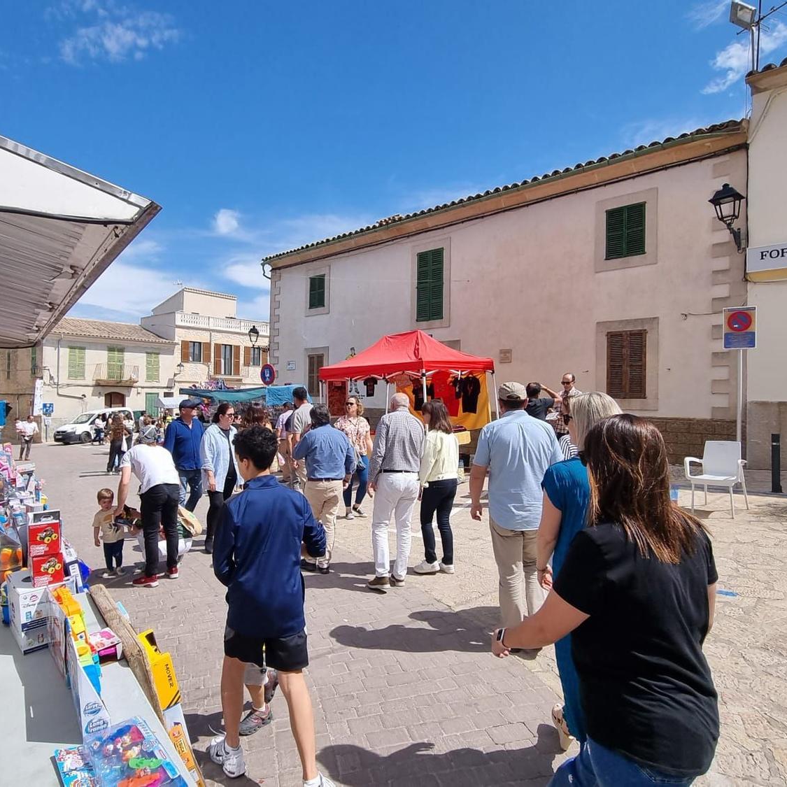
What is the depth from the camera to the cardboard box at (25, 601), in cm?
281.1
